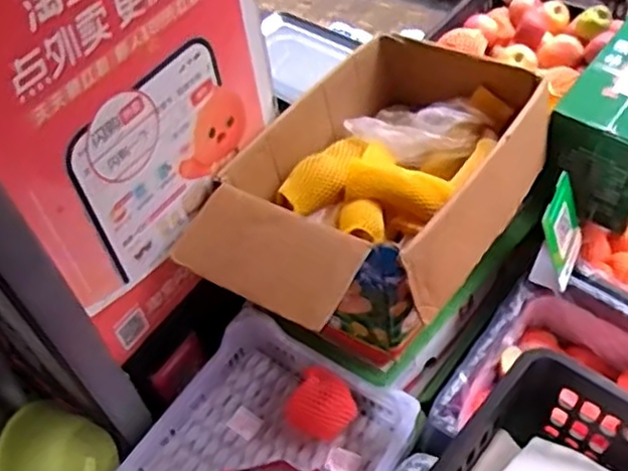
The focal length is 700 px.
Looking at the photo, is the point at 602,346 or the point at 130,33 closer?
the point at 130,33

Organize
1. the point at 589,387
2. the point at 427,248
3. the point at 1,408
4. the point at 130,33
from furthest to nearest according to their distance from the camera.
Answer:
1. the point at 1,408
2. the point at 427,248
3. the point at 130,33
4. the point at 589,387

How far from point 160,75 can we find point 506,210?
50.8 cm

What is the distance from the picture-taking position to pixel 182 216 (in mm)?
1012

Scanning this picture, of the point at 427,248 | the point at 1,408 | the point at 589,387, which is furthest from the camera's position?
the point at 1,408

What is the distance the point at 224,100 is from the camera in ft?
3.291

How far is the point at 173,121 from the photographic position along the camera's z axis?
917 mm

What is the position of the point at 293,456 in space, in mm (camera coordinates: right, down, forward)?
(-31, 339, 1047)

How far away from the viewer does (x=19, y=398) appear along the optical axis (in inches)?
40.92

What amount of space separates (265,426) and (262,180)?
386 millimetres

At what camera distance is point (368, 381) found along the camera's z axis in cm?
106.4

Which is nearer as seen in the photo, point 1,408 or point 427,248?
point 427,248

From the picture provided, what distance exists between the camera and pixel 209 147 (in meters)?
1.005

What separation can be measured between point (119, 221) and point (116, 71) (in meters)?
0.197

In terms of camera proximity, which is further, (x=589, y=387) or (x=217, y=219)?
(x=217, y=219)

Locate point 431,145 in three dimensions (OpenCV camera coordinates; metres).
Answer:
(0.194, -0.147, 1.163)

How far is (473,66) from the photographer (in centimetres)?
118.3

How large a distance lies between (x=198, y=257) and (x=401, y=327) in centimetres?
31.4

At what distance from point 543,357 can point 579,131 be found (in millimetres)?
513

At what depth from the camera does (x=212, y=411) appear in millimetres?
1103

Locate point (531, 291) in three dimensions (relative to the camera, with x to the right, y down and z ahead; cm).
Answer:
(35.9, 9.3, 114.1)

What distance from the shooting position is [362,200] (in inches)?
42.35

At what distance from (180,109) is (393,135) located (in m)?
0.393
